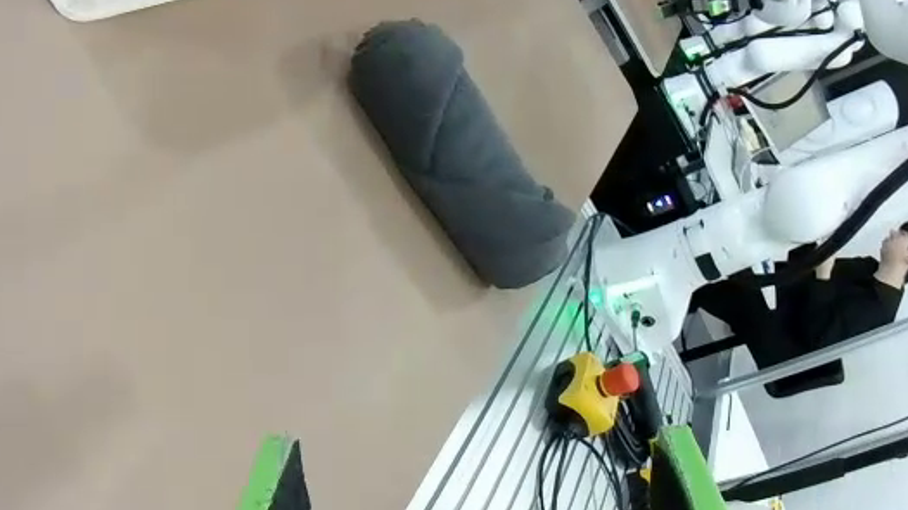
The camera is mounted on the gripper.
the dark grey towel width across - 73 millimetres
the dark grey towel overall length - 208 millimetres
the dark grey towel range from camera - 393 millimetres
